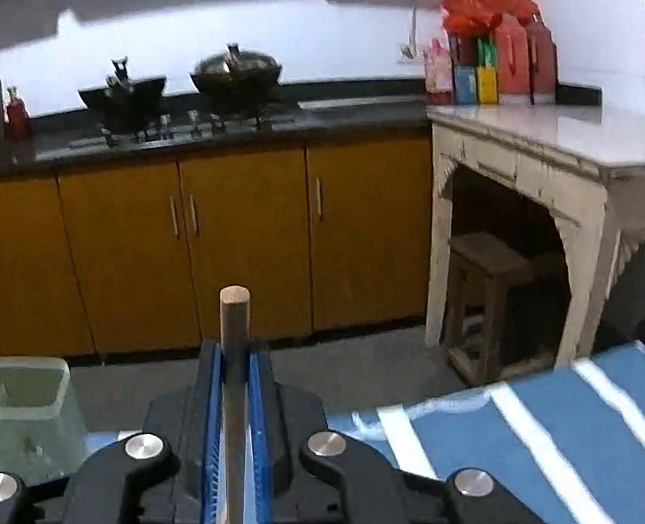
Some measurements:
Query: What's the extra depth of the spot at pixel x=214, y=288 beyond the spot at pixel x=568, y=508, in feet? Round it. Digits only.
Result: 4
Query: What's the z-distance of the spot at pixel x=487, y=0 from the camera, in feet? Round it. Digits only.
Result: 6
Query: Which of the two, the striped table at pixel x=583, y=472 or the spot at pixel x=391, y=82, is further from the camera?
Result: spot at pixel x=391, y=82
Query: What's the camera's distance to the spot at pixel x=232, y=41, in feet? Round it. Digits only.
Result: 6
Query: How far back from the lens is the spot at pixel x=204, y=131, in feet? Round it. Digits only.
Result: 4
